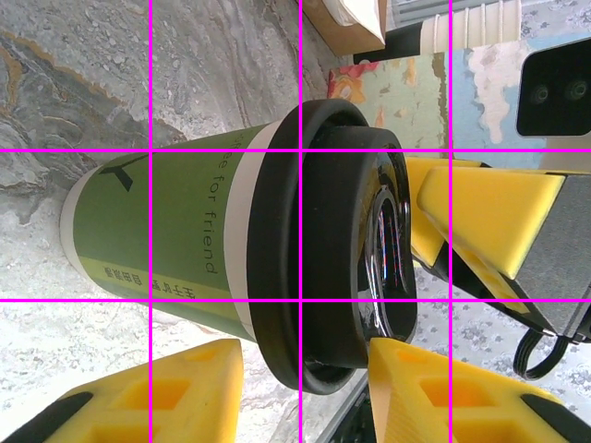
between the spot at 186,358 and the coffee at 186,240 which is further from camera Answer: The coffee at 186,240 is the farther one.
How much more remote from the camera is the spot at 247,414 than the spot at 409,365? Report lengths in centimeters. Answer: The spot at 247,414 is farther by 20.7 centimeters.
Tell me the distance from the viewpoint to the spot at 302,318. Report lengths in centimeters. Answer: Somewhere near 9.2 centimeters.
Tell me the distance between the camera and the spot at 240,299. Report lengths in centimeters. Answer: About 9.8 centimeters.
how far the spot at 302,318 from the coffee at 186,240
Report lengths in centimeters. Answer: Estimated: 4.1 centimeters.
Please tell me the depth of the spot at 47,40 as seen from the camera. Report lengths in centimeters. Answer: It's about 14.3 centimeters away.
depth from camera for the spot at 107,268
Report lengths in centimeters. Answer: 13.3 centimeters.
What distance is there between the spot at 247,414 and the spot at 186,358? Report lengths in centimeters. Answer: Estimated: 23.8 centimeters.
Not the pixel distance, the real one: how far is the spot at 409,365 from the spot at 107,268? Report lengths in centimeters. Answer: approx 11.2 centimeters
